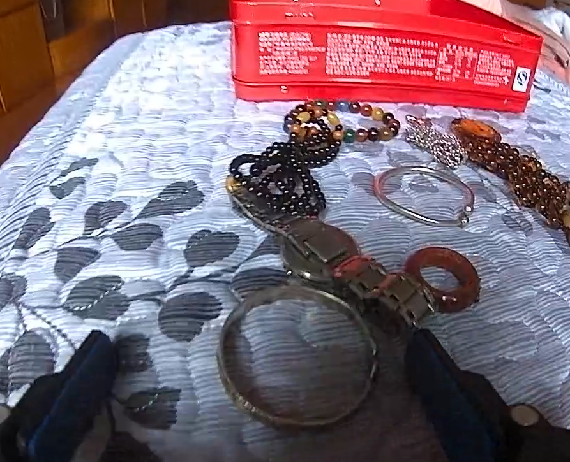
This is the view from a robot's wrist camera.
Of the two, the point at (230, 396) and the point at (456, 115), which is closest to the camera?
Should be the point at (230, 396).
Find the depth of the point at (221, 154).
Looks like 204mm.
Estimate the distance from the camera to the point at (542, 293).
Depth: 137mm.
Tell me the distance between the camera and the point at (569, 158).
Approximately 228mm.
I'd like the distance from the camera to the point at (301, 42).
Close to 233mm.
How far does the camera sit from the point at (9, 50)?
It's 1236mm away.
